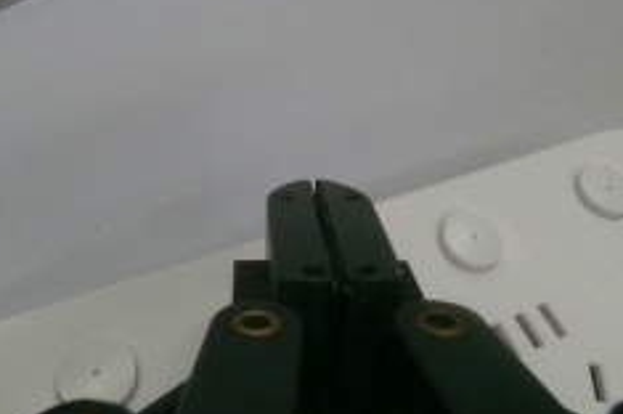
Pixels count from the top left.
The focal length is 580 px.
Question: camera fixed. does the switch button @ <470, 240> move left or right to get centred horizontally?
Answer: left

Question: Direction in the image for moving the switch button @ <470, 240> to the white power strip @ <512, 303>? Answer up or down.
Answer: down

